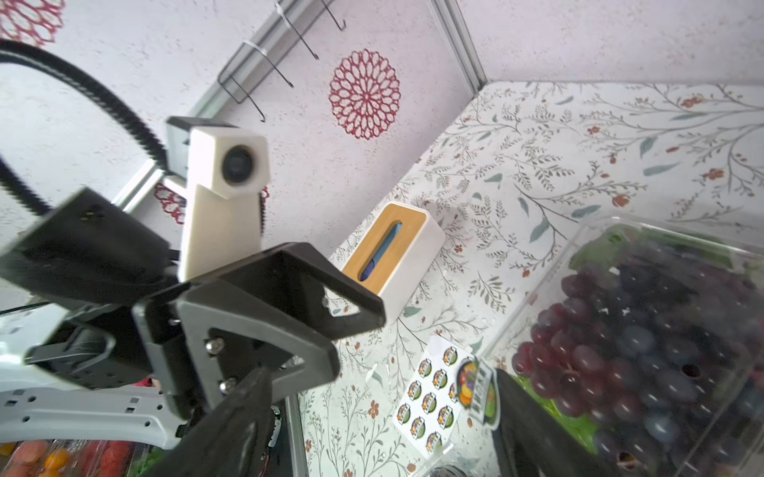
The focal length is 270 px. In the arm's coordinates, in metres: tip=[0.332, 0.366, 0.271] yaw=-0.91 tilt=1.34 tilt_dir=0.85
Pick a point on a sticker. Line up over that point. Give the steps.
Sticker: at (404, 411)
Spot straight below the gripper: (557, 476)
Error right in the picture: about -0.152 m
Error up in the picture: about 0.068 m
Picture right, in the arm's axes = (cos(yaw), sin(yaw)) = (cos(-0.91), sin(-0.91)) = (0.614, -0.790)
Picture up, in the arm's axes = (-sin(yaw), cos(yaw)) = (0.790, 0.614)
Move = error right * picture right + error up * picture up = -0.152 * (0.614, -0.790) + 0.068 * (0.790, 0.614) = (-0.040, 0.162) m
Goal = tip + move = (0.332, 0.366) + (-0.040, 0.162) = (0.292, 0.528) m
Distance to move = sqrt((-0.040)^2 + 0.162^2) = 0.167 m
Lined up before moving (within 0.02 m)? 0.167 >= 0.02, so no
